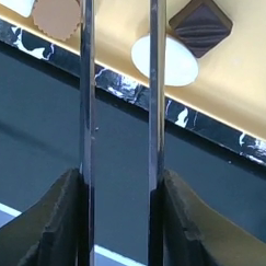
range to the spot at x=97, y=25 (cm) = 25.0
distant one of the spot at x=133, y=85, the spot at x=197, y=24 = spot at x=133, y=85
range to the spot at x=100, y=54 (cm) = 25.3
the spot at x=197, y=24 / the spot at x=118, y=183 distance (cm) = 13.1
